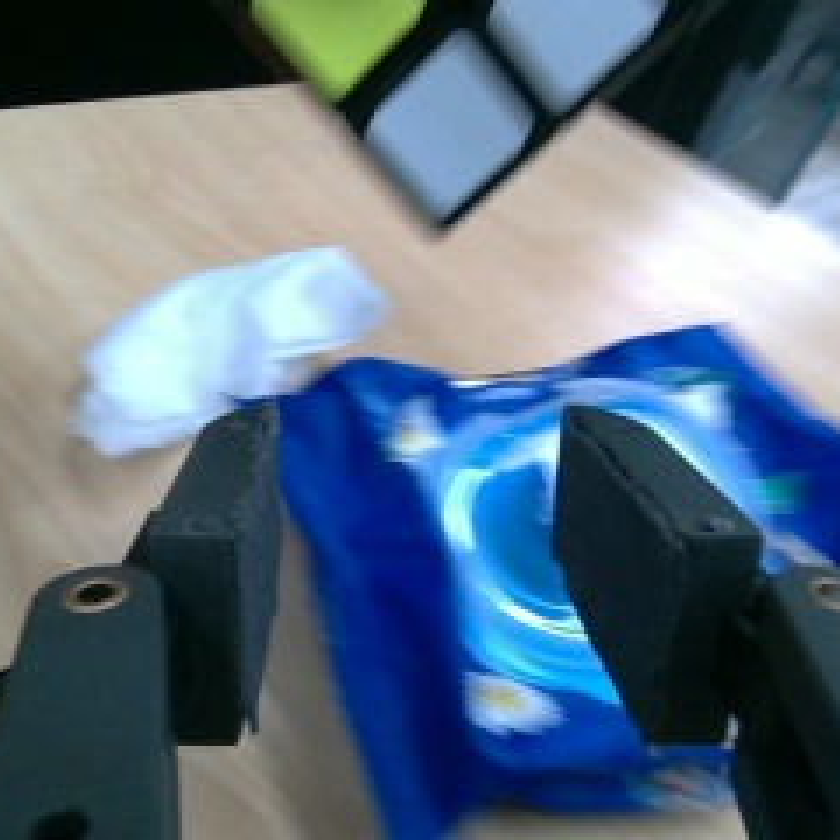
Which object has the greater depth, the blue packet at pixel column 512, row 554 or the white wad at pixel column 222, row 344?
The white wad

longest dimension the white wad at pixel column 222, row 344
103 mm

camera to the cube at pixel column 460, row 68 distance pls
116 mm

